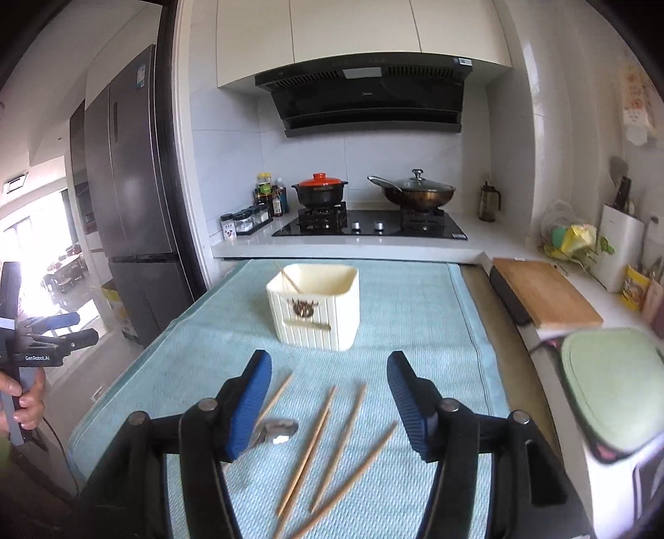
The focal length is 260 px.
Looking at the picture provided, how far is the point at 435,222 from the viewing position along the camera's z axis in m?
0.95

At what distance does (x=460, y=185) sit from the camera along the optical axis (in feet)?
3.74

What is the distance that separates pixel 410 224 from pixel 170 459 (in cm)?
105.2

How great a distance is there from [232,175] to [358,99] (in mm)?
695

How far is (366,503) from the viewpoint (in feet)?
0.74

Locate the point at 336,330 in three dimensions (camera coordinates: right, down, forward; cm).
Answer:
(1.6, 7.9, 46.3)

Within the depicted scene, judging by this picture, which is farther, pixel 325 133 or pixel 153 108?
pixel 325 133

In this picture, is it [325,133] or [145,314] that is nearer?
[325,133]

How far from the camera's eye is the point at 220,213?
103.1 centimetres

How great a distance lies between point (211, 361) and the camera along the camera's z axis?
48.3 cm

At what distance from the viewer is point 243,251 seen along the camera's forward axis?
3.160 ft

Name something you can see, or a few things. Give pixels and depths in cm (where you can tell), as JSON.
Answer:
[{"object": "wok", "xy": [419, 192], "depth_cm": 86.4}, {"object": "stove", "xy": [369, 224]}, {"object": "red-lidded pot", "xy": [319, 191], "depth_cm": 102.3}, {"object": "pale blue cloth", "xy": [415, 299], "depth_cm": 63.2}, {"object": "metal spoon", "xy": [275, 429], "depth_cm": 33.7}]

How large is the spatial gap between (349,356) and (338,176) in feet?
3.60

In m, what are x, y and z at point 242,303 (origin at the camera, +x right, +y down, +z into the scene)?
(-0.238, 0.046, 0.686)

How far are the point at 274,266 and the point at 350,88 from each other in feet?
2.85

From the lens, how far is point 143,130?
732mm

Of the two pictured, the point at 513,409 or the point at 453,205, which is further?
the point at 453,205

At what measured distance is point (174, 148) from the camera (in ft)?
2.42
